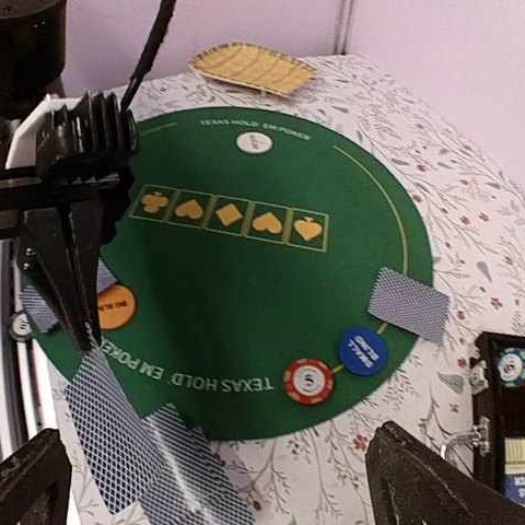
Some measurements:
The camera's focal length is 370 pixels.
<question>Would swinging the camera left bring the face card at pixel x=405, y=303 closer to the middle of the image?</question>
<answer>no</answer>
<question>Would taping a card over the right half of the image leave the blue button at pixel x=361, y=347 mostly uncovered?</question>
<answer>no</answer>
